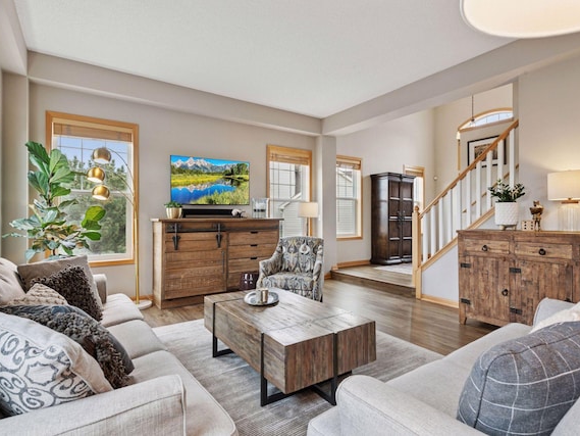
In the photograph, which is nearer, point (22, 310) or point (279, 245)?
point (22, 310)

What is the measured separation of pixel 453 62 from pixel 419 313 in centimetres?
293

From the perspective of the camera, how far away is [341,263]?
21.6 ft

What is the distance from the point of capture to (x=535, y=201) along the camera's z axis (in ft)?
10.5

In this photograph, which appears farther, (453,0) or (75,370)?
(453,0)

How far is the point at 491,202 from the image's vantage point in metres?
3.95

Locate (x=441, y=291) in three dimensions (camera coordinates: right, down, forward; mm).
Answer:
(1991, 962, 4310)

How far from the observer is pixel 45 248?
10.9ft

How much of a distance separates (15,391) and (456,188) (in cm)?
454

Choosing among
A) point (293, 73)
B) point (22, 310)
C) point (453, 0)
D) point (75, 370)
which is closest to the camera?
point (75, 370)

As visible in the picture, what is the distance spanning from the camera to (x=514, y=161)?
12.2 ft

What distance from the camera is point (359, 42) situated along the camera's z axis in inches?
131

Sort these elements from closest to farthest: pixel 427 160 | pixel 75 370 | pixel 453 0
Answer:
1. pixel 75 370
2. pixel 453 0
3. pixel 427 160

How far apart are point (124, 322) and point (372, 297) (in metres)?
3.35

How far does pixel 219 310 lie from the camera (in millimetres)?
2598

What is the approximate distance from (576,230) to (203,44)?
4.03 metres

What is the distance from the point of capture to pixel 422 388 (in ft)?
4.47

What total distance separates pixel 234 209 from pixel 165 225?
122cm

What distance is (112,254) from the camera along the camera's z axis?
437 centimetres

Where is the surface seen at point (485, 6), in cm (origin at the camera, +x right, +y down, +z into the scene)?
(90, -97, 152)

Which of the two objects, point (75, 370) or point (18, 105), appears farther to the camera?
point (18, 105)

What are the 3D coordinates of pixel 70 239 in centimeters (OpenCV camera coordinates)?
(-224, 22, 342)

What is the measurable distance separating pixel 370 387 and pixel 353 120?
482cm
